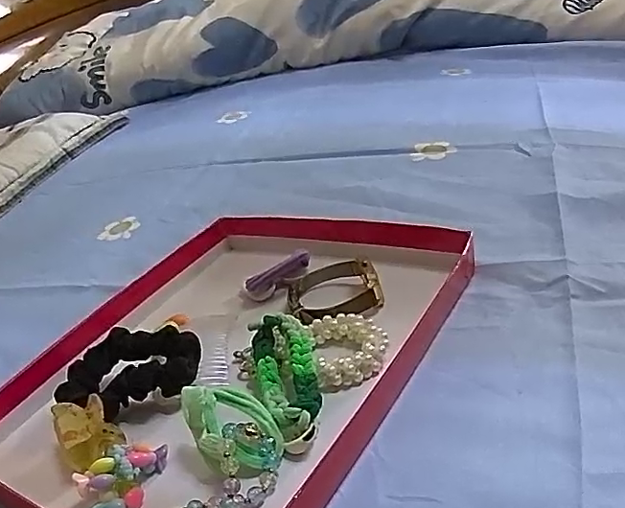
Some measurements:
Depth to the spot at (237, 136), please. The range from the camera to the spot at (237, 136) is 738 millimetres.
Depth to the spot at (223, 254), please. The range from the camera to the spot at (223, 254) is 475 millimetres.
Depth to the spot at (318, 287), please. The range from the camera to the spot at (318, 287) is 401 millimetres.
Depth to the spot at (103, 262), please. The range from the camera to the spot at (103, 262) is 516 millimetres.
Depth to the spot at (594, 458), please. The range from the camera to the spot at (594, 458) is 228 millimetres.
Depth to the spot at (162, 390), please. The range from the camera to the spot at (162, 390) is 309 millimetres.
